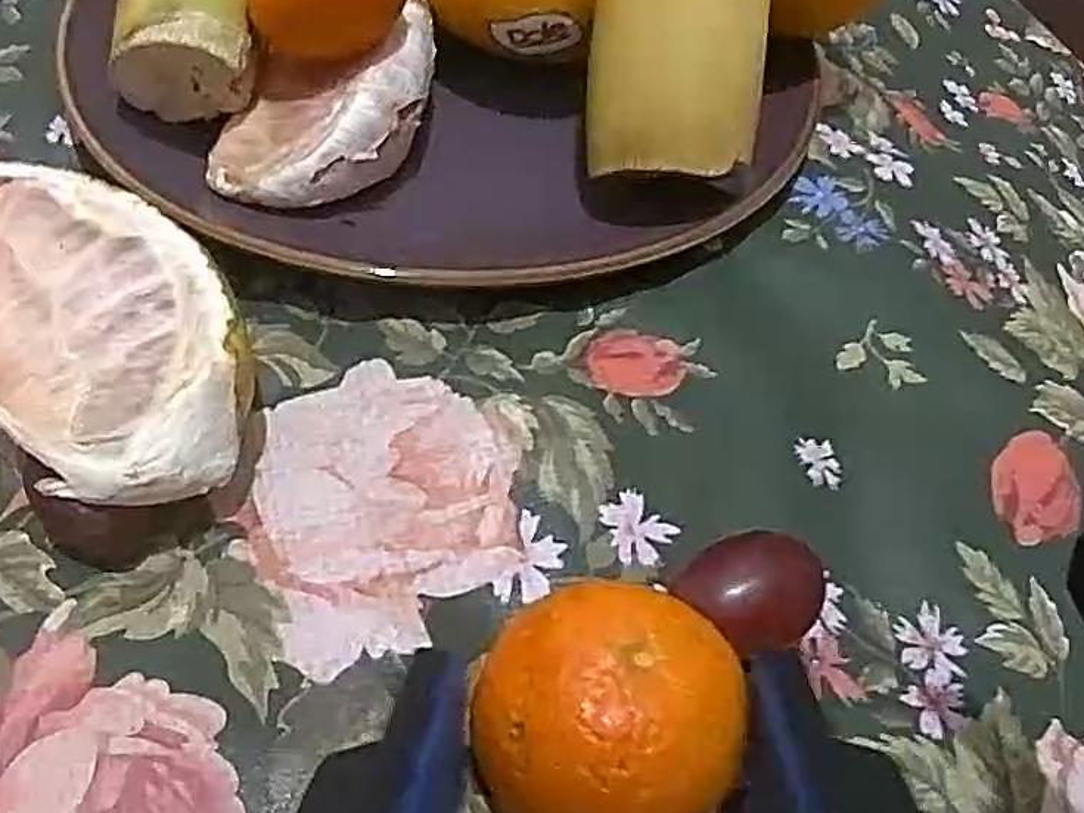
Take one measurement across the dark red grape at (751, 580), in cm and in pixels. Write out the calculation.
Real span ≈ 2.1 cm
Opposite edges: (713, 543), (806, 634)
Apparent span = √((806 − 713)² + (634 − 543)²) = 130 px
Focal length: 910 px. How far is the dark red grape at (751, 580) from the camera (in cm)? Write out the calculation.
Distance = focal length × real span ÷ apparent span = 910 × 2.1 ÷ 130 = 14.7 cm
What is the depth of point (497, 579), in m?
0.141
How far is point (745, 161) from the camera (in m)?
0.179
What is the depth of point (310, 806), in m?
0.084
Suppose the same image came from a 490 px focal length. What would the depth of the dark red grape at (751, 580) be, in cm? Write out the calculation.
Distance = focal length × real span ÷ apparent span = 490 × 2.1 ÷ 130 = 7.9 cm
